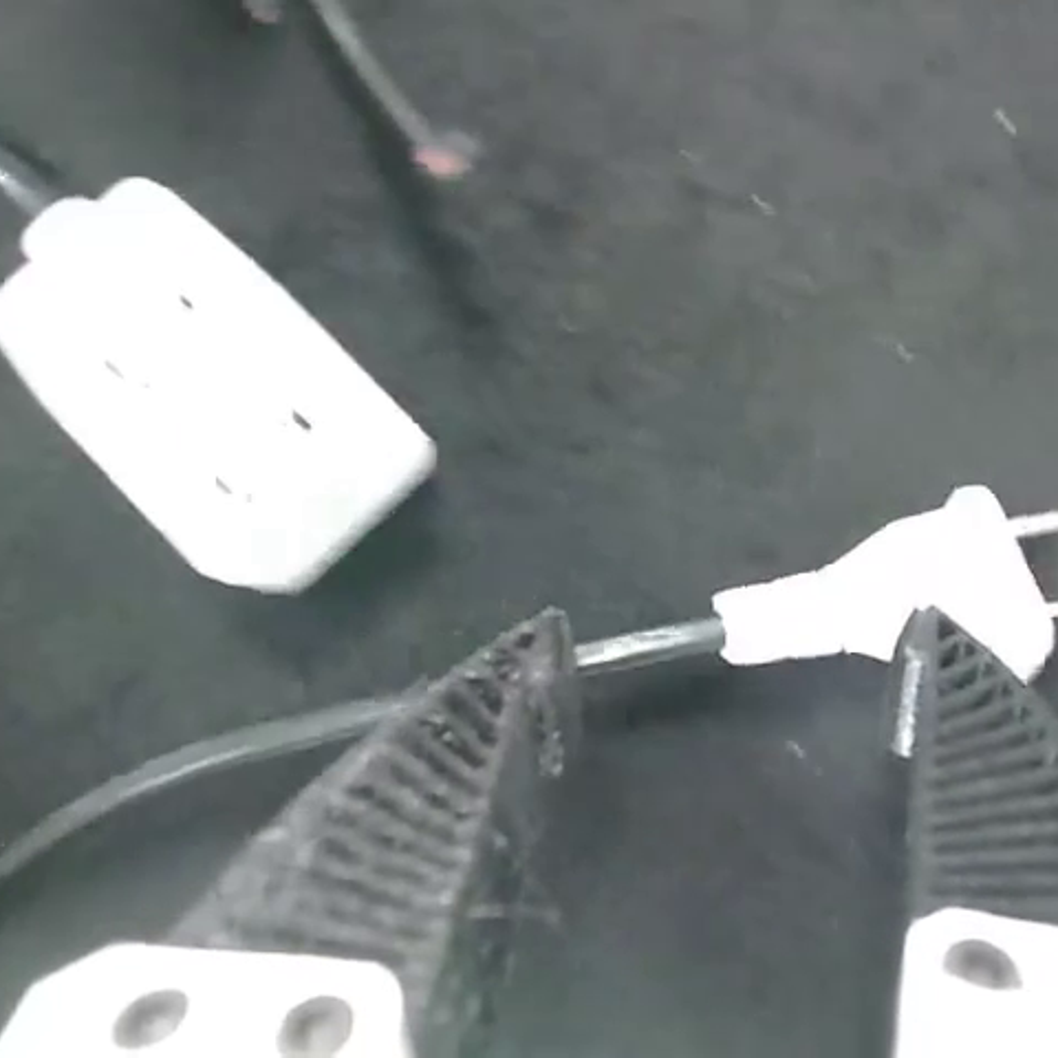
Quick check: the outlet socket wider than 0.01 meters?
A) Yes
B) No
A
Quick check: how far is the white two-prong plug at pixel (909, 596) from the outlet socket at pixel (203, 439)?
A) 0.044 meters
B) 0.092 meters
B
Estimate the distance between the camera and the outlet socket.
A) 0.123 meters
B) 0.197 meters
A
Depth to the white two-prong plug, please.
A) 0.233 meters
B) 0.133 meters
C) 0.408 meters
B
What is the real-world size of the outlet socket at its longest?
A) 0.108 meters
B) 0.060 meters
B
